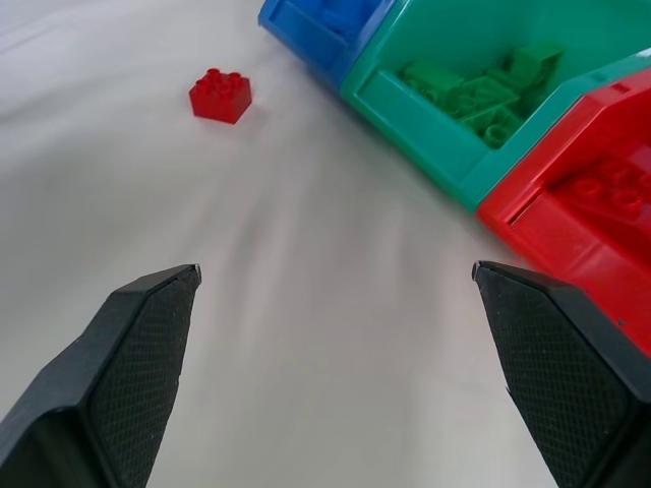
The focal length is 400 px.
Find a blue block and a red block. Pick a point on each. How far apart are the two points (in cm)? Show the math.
Blue block: at (327, 33), depth ≈ 26.0 cm
Red block: at (220, 97), depth ≈ 25.9 cm
Gap across the image ≈ 8.1 cm
Depth gap = 26.0 − 25.9 = 0.1 cm
Distance = √(gap across the image² + depth gap²) = √(8.1² + 0.1²) = 8.1 cm
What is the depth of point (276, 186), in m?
0.231
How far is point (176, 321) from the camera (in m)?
0.084
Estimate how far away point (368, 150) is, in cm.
25.2
